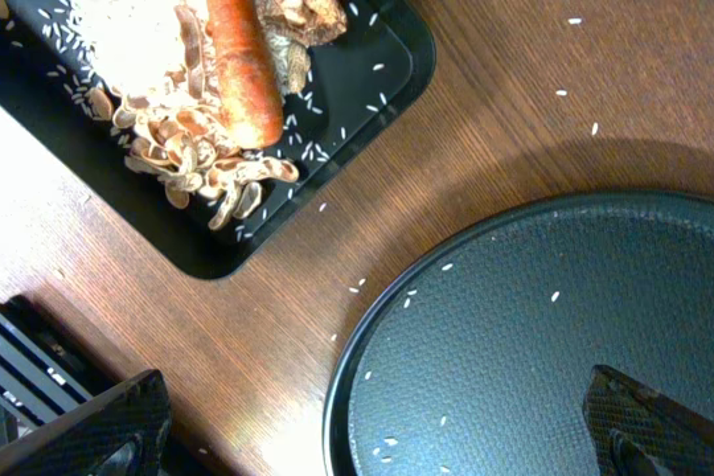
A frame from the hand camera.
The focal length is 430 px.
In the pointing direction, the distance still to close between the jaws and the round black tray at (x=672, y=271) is 16.4 cm.
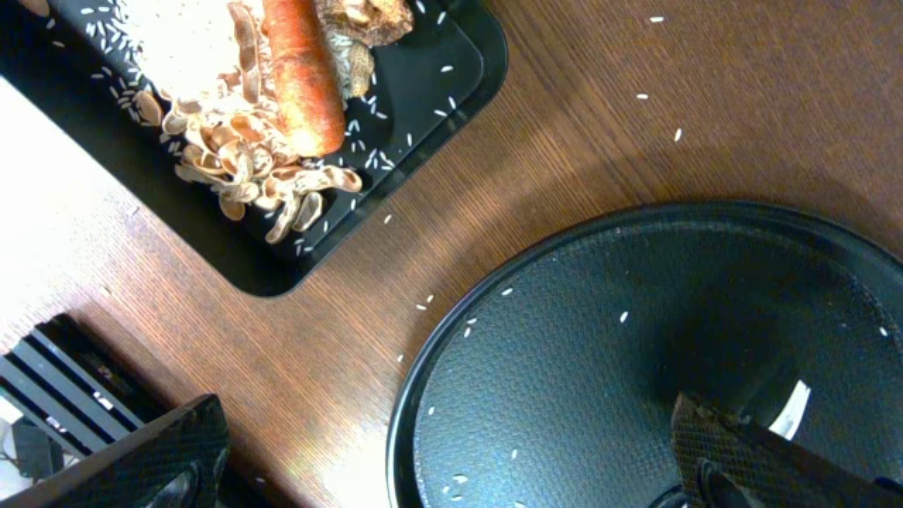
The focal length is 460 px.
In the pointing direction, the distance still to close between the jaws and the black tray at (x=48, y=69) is 19.9 cm.
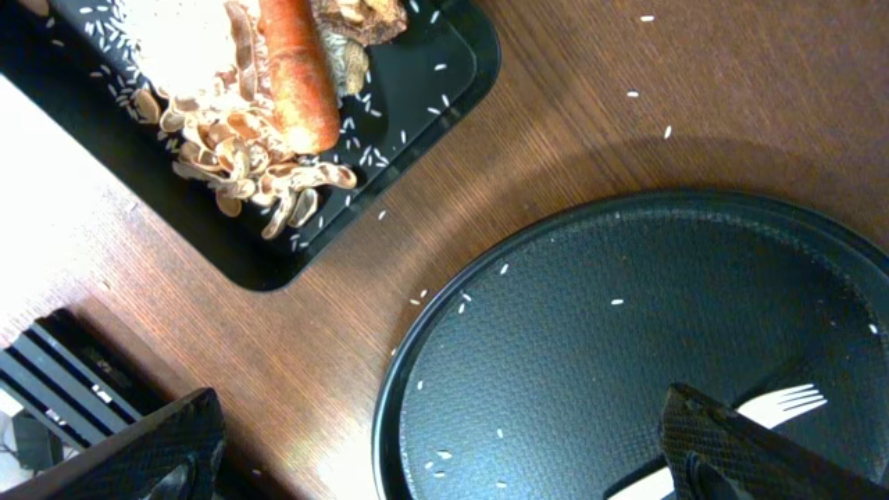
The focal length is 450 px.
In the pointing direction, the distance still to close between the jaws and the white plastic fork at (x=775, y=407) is 14.8 cm.
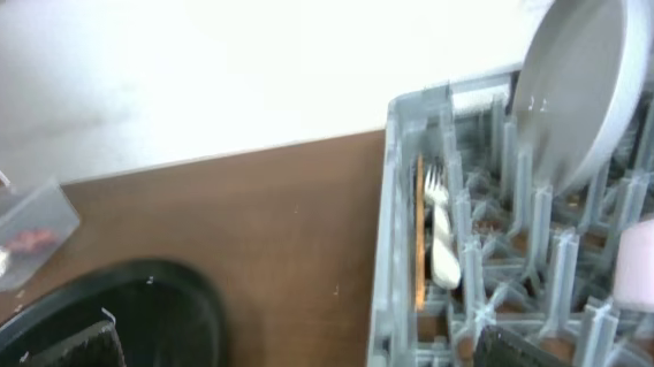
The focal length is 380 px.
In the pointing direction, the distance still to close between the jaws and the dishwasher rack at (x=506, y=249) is 17.3 cm.
